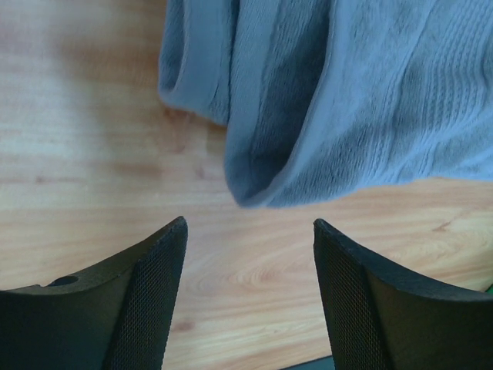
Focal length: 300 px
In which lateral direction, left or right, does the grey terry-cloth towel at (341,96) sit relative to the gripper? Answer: That's right.
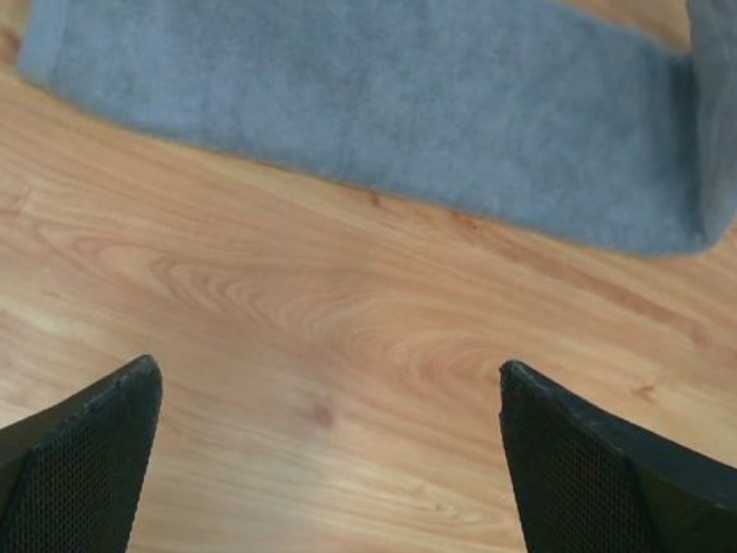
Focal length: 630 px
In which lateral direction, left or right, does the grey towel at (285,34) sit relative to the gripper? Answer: That's left.
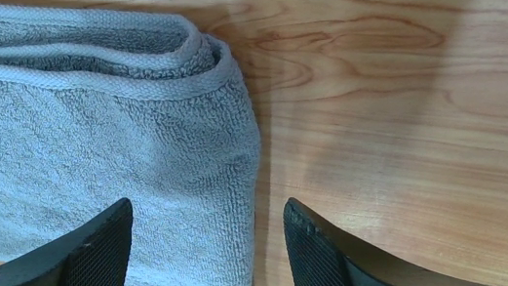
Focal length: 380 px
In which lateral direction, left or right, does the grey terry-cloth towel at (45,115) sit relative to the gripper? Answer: That's left.
